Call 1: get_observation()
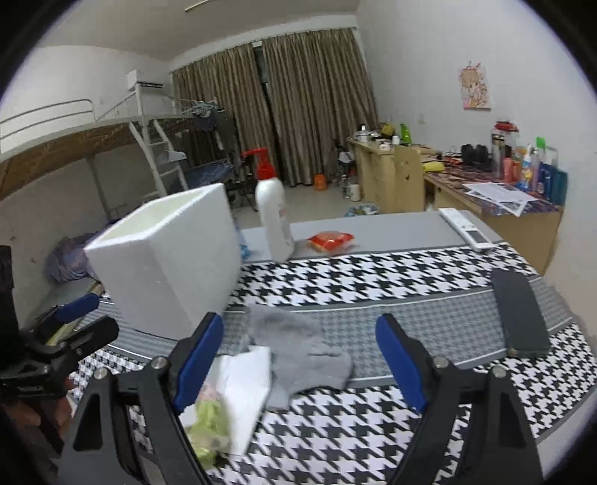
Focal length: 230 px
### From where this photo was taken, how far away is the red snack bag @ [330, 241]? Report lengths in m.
0.40 m

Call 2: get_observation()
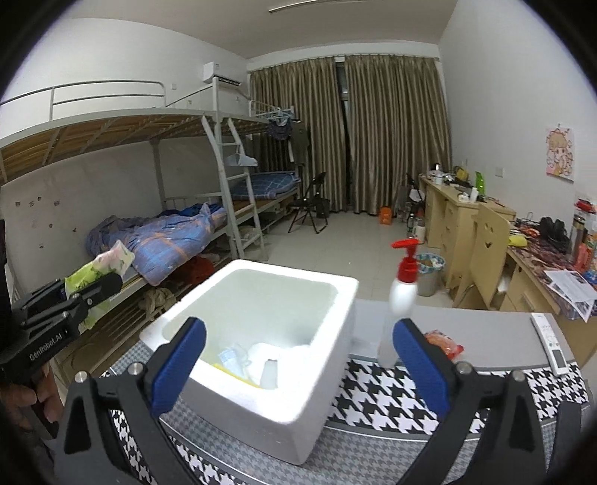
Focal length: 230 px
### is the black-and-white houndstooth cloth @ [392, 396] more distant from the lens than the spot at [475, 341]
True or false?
false

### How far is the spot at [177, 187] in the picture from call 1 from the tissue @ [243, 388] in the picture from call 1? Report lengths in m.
3.60 m

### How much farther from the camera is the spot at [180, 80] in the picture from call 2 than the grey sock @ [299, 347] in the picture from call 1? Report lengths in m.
1.78 m

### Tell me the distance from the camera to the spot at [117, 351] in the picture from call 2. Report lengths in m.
1.11 m

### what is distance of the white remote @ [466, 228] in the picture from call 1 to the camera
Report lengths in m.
0.37 m

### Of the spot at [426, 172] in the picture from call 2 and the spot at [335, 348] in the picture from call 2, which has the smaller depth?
the spot at [335, 348] in the picture from call 2

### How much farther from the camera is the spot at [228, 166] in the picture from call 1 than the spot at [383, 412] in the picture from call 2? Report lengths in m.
3.15 m

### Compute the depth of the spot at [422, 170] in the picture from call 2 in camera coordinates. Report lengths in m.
3.05 m

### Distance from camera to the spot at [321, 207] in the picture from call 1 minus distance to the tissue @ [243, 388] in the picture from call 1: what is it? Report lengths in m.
2.56 m

